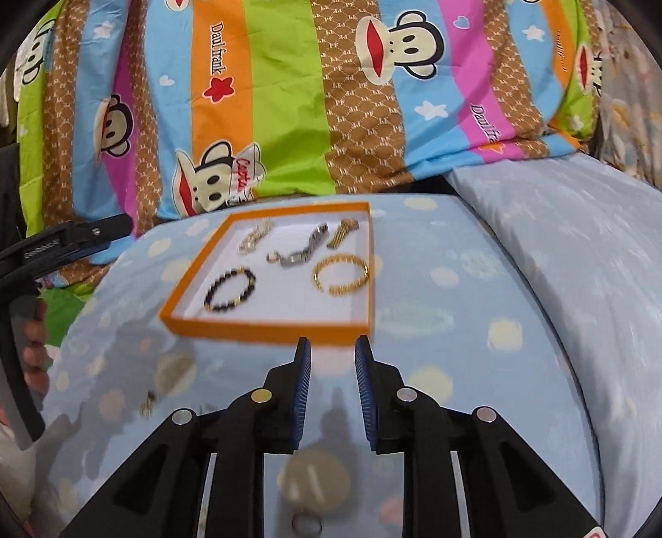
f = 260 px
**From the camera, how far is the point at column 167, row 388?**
The depth is 0.192 metres.

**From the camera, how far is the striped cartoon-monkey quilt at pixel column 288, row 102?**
The depth is 0.432 metres.

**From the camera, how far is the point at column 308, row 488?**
The depth is 0.124 metres.

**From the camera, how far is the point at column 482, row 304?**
The depth is 0.219 metres.

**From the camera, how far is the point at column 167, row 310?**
The depth is 0.234 metres.

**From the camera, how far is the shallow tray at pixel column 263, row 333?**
The depth is 0.206 metres.

